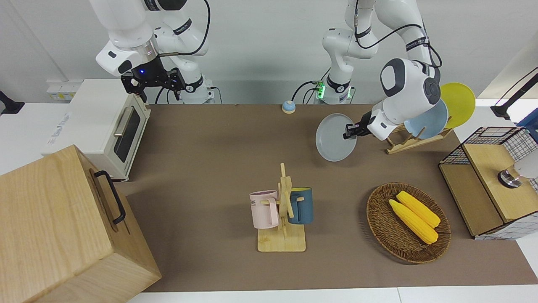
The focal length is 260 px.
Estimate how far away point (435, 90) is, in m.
0.690
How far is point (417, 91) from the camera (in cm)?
68.3
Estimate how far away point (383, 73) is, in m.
0.764
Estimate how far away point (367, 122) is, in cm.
84.4
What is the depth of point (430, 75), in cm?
76.2
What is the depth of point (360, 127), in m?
0.870
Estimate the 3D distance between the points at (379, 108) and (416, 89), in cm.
12.3
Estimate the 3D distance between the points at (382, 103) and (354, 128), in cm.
13.2
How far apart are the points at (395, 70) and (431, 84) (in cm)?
9.9
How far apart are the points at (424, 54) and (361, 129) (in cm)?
29.0
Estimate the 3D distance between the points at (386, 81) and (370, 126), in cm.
13.4
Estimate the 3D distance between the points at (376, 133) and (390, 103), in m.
0.095
